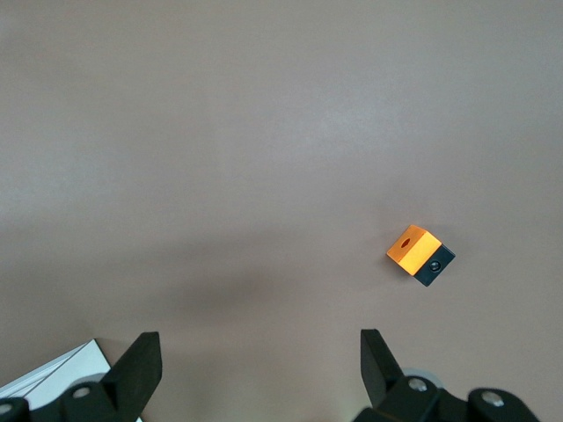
**Question:** From where this photo was taken, how far away is the spot at pixel x=280, y=340? Answer in cm. A rough figure will do.
**Answer:** 66

**Question:** Does the spot at pixel x=169, y=251 fall at a range of less than 130 centimetres from the camera? True or false?
**Answer:** true

**Question:** Say the depth of the spot at pixel x=27, y=363. Answer in cm. A rough figure will do.
**Answer:** 68

**Question:** From this vantage point, how far off is the spot at pixel x=125, y=68? Answer in cm. A rough figure will do.
**Answer:** 60

